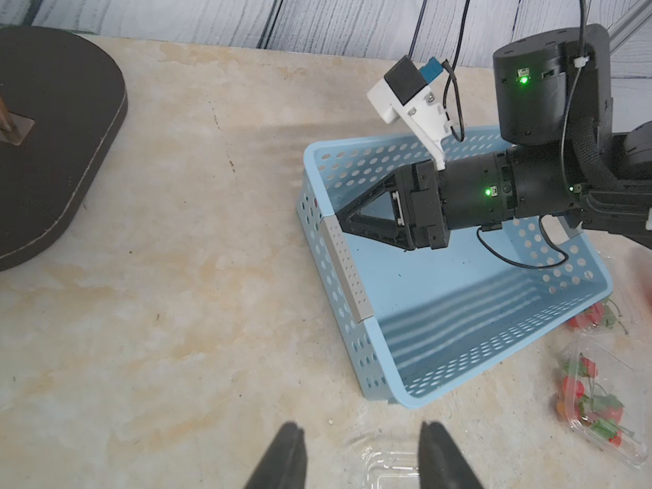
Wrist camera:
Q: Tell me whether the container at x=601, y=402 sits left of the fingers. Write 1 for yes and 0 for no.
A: 0
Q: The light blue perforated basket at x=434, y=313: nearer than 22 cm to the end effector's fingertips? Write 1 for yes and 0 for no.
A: 0
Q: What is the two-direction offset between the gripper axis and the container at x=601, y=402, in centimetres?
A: 27.3 cm to the right / 24.6 cm down.
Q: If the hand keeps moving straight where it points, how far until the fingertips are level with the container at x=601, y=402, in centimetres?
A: Roughly 19.9 cm.
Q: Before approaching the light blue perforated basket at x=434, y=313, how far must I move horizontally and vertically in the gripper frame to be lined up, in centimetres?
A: 8.9 cm to the right / 15.5 cm down.
